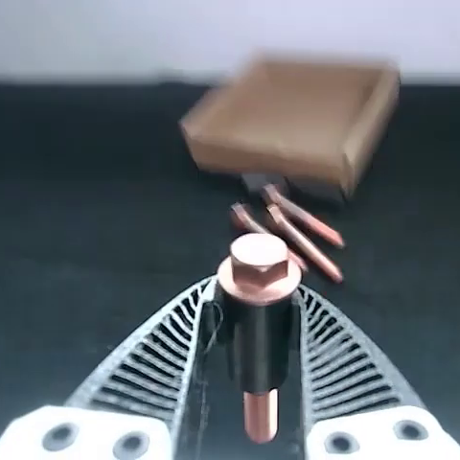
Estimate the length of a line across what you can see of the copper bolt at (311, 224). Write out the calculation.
True size ≈ 8.6 cm
Edge pixels: (263, 189), (342, 247)
Apparent size = √((342 − 263)² + (247 − 189)²) = 98 px
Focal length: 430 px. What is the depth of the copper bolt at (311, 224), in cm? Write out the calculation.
Distance = focal length × true size / apparent size = 430 × 8.6 / 98 = 37.7 cm
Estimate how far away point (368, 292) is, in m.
0.317
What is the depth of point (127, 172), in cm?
46.0
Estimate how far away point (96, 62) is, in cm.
56.3
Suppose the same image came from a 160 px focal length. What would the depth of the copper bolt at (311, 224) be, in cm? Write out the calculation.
Distance = focal length × true size / apparent size = 160 × 8.6 / 98 = 14.0 cm
